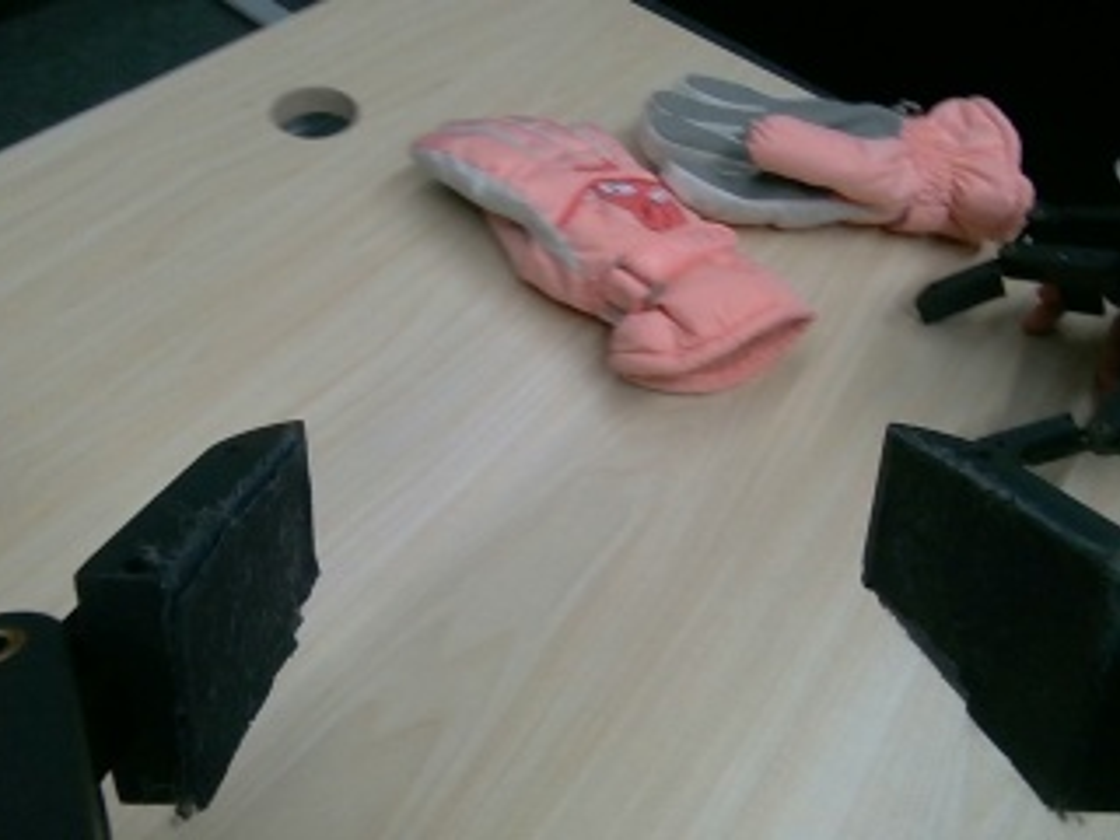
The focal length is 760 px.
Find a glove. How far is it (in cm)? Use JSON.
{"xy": [610, 246], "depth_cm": 34.2}
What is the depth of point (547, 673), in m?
0.278
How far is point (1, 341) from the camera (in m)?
0.330
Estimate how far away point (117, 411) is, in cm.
31.7
